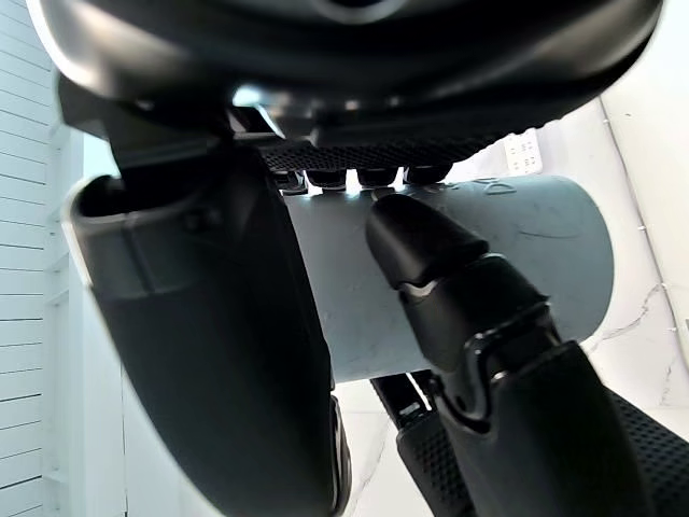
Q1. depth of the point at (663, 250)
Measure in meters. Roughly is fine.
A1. 0.65 meters

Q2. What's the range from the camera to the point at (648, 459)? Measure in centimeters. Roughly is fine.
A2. 9 centimeters

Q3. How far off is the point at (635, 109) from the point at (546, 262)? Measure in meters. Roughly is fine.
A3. 0.73 meters

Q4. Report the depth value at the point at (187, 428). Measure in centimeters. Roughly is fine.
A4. 6 centimeters

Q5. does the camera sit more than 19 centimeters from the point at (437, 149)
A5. no

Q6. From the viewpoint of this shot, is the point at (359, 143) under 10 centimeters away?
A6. yes

